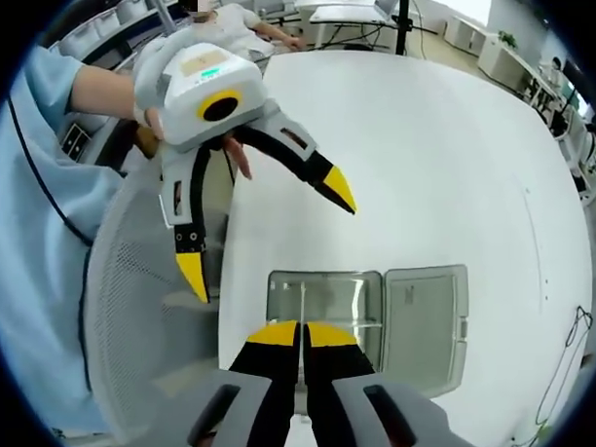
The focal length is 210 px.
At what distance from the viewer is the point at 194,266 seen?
14.5 centimetres

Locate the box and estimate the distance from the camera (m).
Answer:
[329, 285], 0.234 m

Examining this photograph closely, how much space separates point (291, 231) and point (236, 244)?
7.8 centimetres

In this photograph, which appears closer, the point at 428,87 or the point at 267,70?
the point at 428,87

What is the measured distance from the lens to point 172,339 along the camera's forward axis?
0.229 metres

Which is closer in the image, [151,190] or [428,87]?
[151,190]

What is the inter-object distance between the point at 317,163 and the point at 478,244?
0.265 m

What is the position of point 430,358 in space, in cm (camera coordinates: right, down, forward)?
(15.3, 15.4, 16.2)

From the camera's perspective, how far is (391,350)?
17.3 centimetres

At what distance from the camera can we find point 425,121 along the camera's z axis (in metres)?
0.307

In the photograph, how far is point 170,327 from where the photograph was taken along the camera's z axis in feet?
0.760

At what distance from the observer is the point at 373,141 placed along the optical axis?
0.300m

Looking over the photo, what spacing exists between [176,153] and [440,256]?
0.311 metres

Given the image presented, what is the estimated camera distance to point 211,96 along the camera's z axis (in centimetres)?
8.7

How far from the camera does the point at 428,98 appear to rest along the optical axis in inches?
13.04

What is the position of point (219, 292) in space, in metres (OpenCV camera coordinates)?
(-0.111, 0.097, 0.265)

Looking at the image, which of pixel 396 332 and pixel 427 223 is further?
pixel 427 223

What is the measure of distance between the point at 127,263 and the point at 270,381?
0.230 metres
